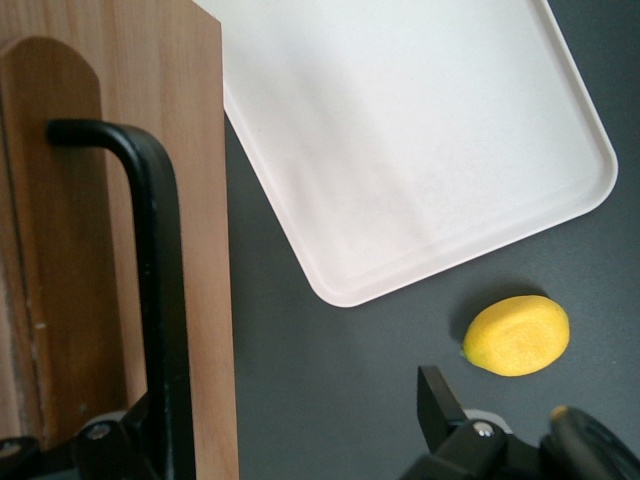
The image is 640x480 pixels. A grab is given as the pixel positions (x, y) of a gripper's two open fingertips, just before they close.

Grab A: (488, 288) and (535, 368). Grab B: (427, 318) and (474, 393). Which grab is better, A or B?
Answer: A

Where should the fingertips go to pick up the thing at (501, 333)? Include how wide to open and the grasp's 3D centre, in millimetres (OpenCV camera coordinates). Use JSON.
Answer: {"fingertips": [[498, 278], [553, 364]], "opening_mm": 90, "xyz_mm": [173, 70, 329]}

